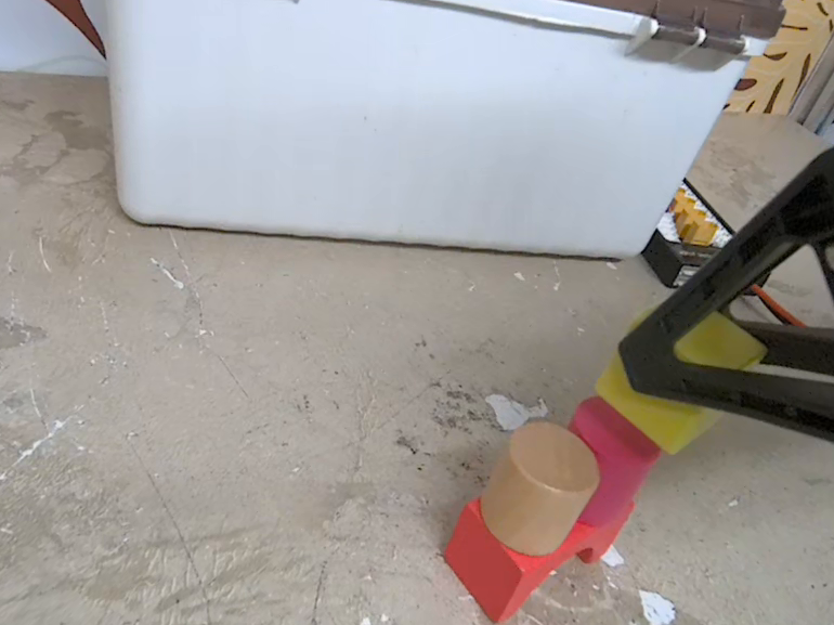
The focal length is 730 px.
> How far should the jaws open to grab the tan cylinder at (541,484), in mm? Format: JSON
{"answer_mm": 29}
> What is the depth value of the pink cylinder at (620,463), in mm? Format: JSON
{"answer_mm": 234}
> What's the 3D distance the tan cylinder at (541,484) to the red slab at (495,576), in mm? Format: JSON
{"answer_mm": 43}
> How far off is the red slab from whoever took this picture, in mm? Format: JSON
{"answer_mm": 244}
